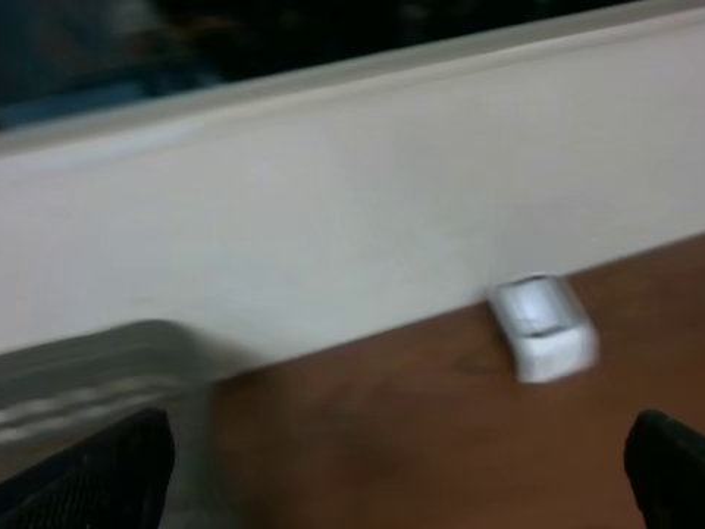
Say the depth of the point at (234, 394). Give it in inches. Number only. 26.3
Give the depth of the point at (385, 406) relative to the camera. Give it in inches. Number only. 24.3
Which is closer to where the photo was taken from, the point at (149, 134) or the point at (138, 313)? point at (149, 134)
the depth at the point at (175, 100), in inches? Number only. 20.2
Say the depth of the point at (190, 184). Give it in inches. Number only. 20.3
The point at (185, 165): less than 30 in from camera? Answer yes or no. Yes.
